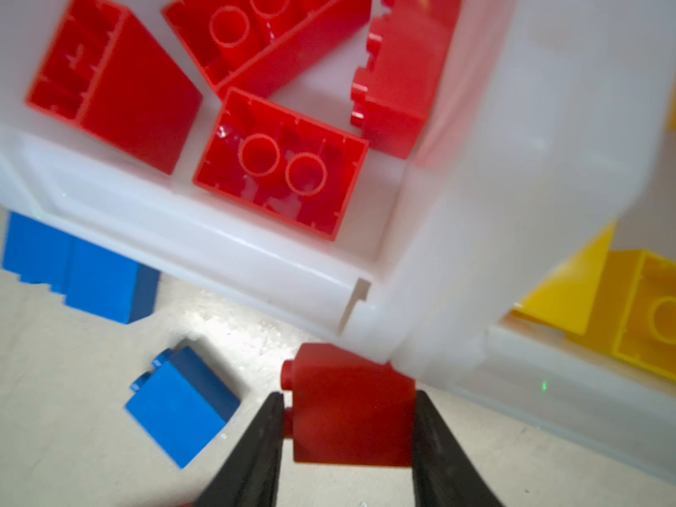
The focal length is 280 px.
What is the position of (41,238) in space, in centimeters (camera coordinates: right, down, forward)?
(-13.7, -0.6, 13.7)

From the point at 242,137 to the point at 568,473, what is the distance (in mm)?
203

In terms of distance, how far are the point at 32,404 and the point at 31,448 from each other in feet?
0.076

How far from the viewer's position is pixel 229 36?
107 mm

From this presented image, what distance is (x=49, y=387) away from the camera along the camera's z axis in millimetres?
157

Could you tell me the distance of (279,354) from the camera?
0.145m

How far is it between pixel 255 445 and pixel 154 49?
0.118 m

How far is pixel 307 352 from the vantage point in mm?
87

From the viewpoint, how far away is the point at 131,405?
138 millimetres

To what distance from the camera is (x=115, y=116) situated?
3.58 inches

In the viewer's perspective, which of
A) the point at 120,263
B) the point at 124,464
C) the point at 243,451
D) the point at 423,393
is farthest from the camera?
the point at 124,464

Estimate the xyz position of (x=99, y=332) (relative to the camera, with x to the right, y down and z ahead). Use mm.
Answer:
(-123, 38, 153)

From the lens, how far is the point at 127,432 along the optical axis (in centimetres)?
15.5

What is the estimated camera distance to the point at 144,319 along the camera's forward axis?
0.150 meters

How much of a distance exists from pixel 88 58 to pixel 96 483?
19.3 centimetres

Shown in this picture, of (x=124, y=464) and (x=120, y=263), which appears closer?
(x=120, y=263)

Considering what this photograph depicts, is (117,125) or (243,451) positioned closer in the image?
(243,451)
